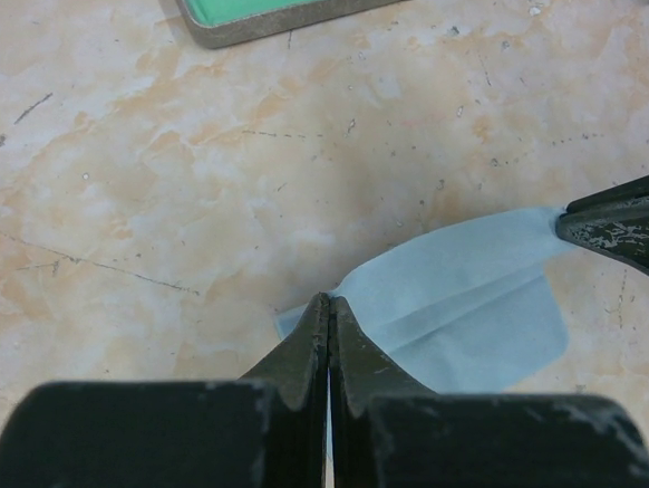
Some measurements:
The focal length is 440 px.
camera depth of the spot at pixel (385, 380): 8 centimeters
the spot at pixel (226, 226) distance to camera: 19 centimeters
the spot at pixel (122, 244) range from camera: 18 centimeters
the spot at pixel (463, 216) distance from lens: 22 centimeters
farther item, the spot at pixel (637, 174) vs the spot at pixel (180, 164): the spot at pixel (637, 174)
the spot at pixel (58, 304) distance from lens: 17 centimeters
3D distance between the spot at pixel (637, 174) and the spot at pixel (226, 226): 23 centimeters
